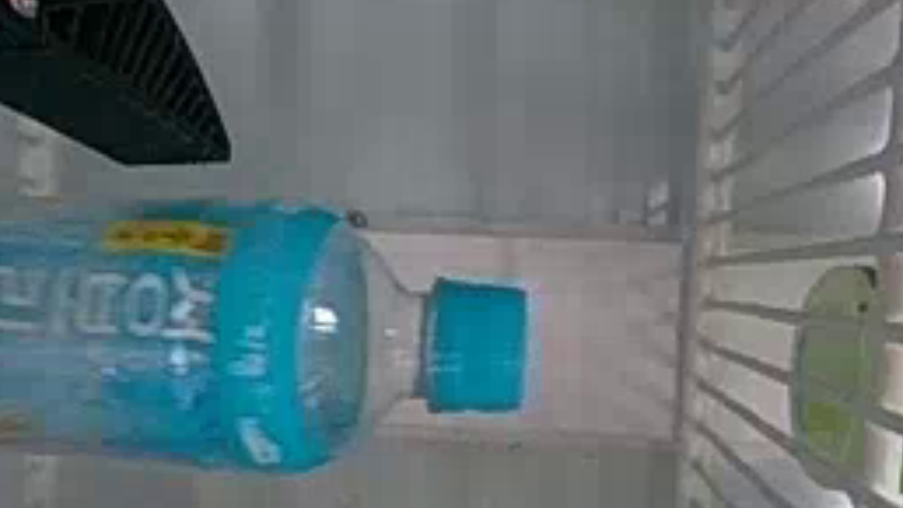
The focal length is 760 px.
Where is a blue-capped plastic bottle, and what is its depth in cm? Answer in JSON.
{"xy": [187, 331], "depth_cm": 15.1}
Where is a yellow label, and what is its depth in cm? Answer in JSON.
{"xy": [134, 236], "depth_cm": 16.0}
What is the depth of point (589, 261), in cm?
32.4
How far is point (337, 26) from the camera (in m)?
0.33
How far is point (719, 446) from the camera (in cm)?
28.4
